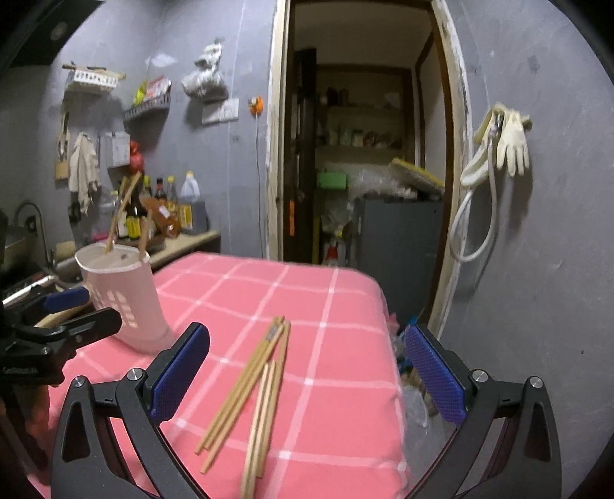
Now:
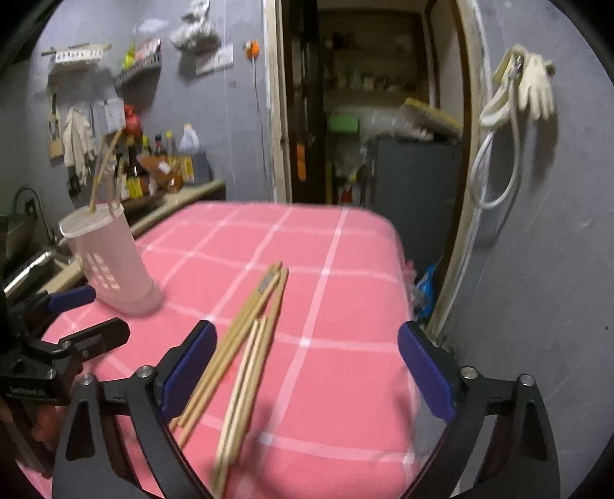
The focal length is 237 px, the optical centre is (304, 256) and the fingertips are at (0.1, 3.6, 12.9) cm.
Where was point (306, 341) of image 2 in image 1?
[310, 381]
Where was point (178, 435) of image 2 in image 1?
[206, 456]
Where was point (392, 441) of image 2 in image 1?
[387, 452]
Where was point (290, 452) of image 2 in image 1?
[306, 463]
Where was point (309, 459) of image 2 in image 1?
[322, 468]
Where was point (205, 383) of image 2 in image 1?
[227, 413]
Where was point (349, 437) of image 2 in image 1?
[352, 450]
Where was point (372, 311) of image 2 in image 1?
[363, 357]
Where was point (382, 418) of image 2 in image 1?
[377, 436]
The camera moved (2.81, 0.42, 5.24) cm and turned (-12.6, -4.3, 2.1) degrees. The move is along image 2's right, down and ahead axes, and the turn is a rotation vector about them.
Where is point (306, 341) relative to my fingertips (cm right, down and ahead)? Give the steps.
Match in image 1: (310, 381)
Lens distortion: noticeable, but triangulation still works here
Corrected for the turn = (310, 381) rotated by (12.6, 4.3, -2.1) degrees = (330, 320)
Shift in x = 330 - 306 = 24 px
Pixels from centre = 330 - 304 = 26 px
Depth = (focal length * move right - pixels from centre * move ahead) / shift = (237 * 2.81 - 26 * 5.24) / 24 = (665.97 - 136.24) / 24 = 529.73 / 24 = 22.1 cm
Right of the camera ≈ 0.1 cm
Down from the camera ≈ 8.3 cm
From the fingertips = (right, down, depth) - fingertips = (0.1, 8.3, 22.1) - (0.1, 3.6, 12.9) = (0.0, 4.7, 9.2) cm
Would the fingertips close on that exact spot? no
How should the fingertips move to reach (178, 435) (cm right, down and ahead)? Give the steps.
Match in image 1: (206, 456)
Lens distortion: too large to triangulate
Depth by eye ≈ 12.2 cm
Right of the camera ≈ -9.7 cm
Down from the camera ≈ 13.7 cm
From the fingertips = (right, down, depth) - fingertips = (-9.7, 13.7, 12.2) - (0.1, 3.6, 12.9) = (-9.8, 10.1, -0.7) cm
Would the fingertips close on that exact spot? no
